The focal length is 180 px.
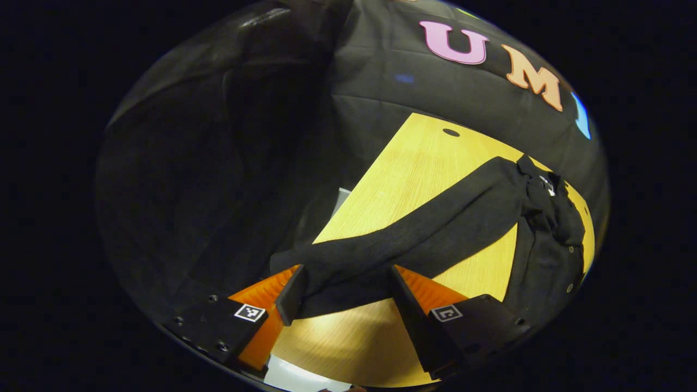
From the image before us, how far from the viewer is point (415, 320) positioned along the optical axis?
0.223 feet

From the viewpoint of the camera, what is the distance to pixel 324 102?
711 mm

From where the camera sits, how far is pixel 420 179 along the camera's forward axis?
8.94 inches

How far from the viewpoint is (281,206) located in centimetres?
55.0

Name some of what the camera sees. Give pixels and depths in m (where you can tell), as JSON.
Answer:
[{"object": "black button-front garment", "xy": [544, 245]}, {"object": "yellow wooden table", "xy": [414, 163], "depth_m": 0.261}]

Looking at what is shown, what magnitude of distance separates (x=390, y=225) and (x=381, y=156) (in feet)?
0.503

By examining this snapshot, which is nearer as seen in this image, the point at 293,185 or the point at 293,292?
the point at 293,292

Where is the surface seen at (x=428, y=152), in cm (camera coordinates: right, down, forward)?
(15.4, -10.0, 29.5)

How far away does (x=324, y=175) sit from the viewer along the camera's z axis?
84.0 centimetres

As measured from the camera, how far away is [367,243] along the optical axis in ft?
0.497

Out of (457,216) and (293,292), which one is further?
(457,216)

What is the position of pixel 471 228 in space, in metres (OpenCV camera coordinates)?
(0.146, 0.041, 0.163)

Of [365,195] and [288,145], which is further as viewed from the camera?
[288,145]

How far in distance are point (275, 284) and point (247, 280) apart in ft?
1.511

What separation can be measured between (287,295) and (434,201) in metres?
0.187

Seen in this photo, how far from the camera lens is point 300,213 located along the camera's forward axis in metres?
0.669

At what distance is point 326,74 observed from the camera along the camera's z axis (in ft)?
2.021

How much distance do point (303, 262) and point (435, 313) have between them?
0.115m
